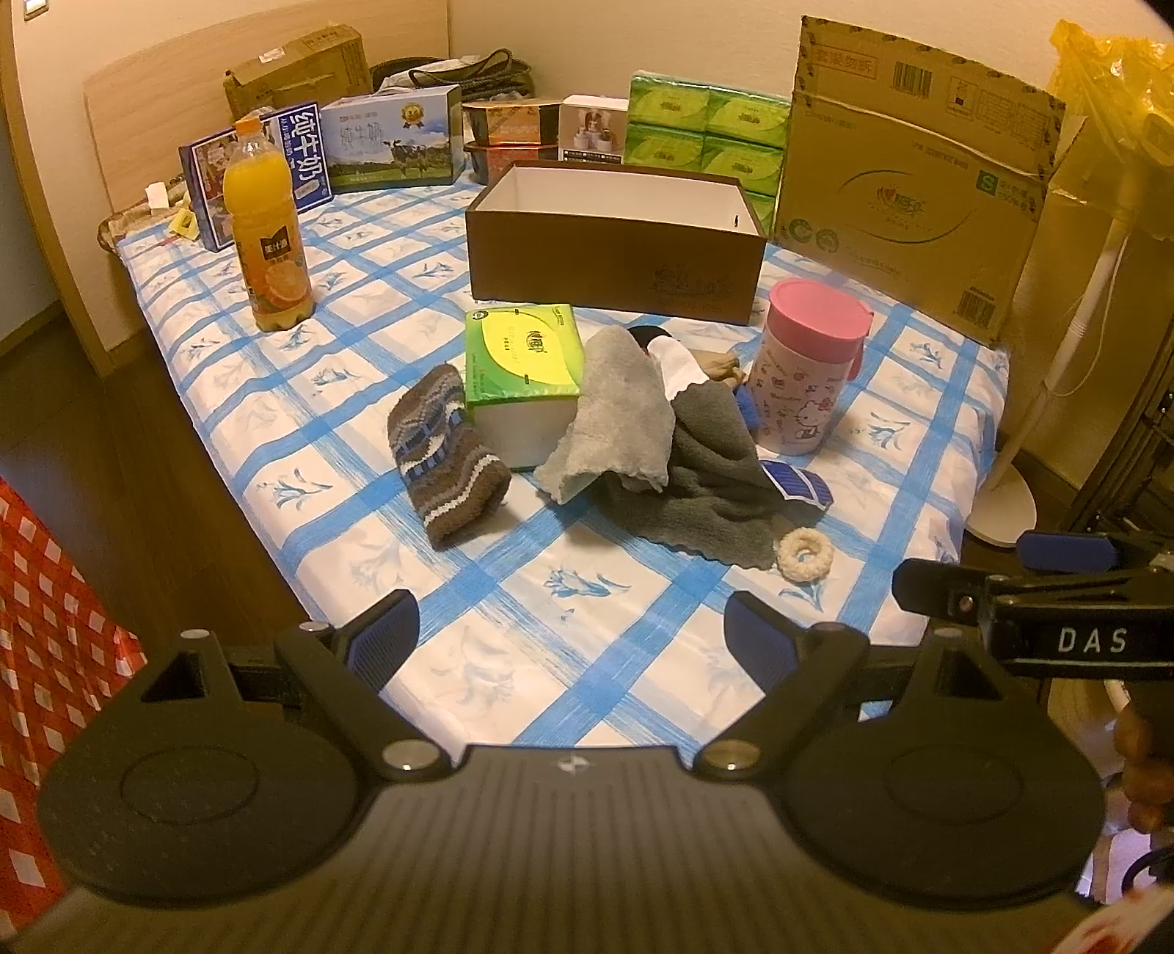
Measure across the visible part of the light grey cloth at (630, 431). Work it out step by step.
Real size ≈ 7.4 cm
Endpoints: (576, 410), (671, 448)
Apparent size = sqrt((671 - 576)^2 + (448 - 410)^2) = 102 px
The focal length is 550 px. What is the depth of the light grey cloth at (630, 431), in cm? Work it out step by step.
Depth = focal length * real size / apparent size = 550 * 7.4 / 102 = 39.9 cm
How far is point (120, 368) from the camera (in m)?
1.403
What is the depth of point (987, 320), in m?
0.611
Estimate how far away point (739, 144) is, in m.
0.738
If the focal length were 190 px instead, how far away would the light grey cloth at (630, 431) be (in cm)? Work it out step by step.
Depth = focal length * real size / apparent size = 190 * 7.4 / 102 = 13.8 cm
